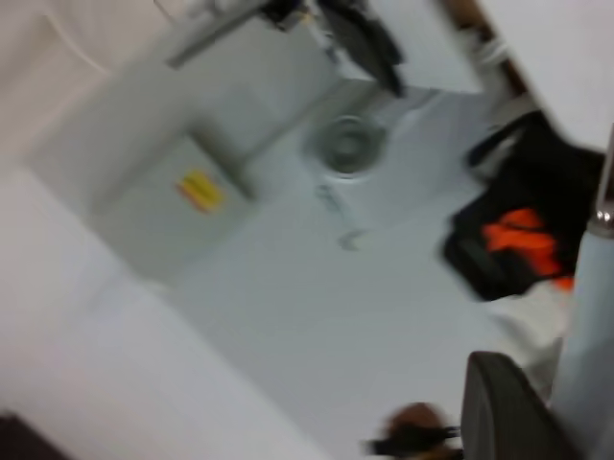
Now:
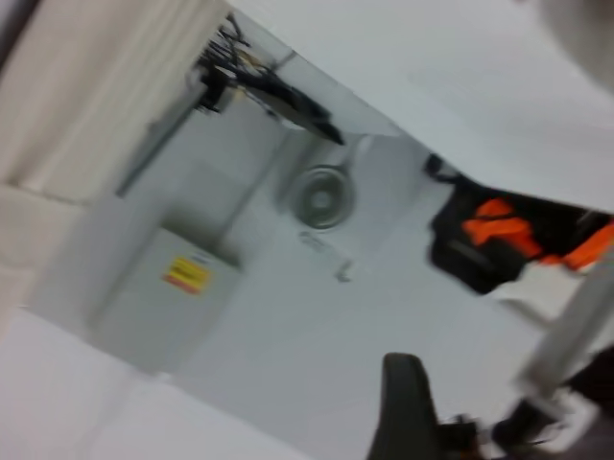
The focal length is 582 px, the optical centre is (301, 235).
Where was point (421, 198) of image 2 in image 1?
[448, 194]
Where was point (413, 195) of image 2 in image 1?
[442, 188]
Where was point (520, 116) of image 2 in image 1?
out of view
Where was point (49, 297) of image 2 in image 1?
[60, 167]
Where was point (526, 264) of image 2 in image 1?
[536, 282]
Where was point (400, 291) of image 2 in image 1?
[396, 277]
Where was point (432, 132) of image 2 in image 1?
[560, 60]
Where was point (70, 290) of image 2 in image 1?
[82, 168]
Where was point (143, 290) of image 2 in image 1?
[152, 191]
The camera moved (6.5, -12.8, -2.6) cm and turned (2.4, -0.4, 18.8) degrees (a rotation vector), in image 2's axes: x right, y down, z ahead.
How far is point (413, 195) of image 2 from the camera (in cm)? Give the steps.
Same point in image 1: (442, 188)
Lens distortion: small
Corrected for the turn = (442, 188) rotated by (-2.4, 0.4, -18.8) degrees = (427, 169)
Disparity in y = 169 − 195 = -26 px
Pixels from centre = 169 − 235 = -66 px
Depth = (focal length × move down − pixels from centre × move ahead) ÷ disparity = (582 × (-12.8) − (-66) × (-2.6)) ÷ (-26) = (-7449.6 − 171.6) ÷ (-26) = -7621.2 ÷ (-26) = 293.1 cm
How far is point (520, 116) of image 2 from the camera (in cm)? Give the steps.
Same point in image 1: out of view, so can't triangulate
Estimated depth ≈ 47.0 cm
